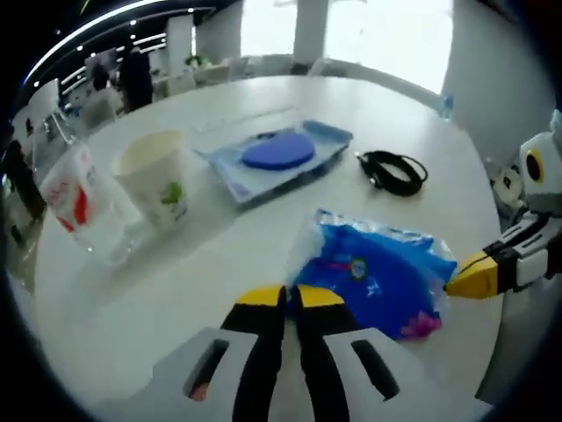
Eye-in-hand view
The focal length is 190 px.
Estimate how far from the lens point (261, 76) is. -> ~2.087 m
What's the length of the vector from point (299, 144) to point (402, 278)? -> ~0.222 m
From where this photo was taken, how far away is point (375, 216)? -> ~0.187 m
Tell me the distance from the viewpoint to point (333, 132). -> ~0.281 m
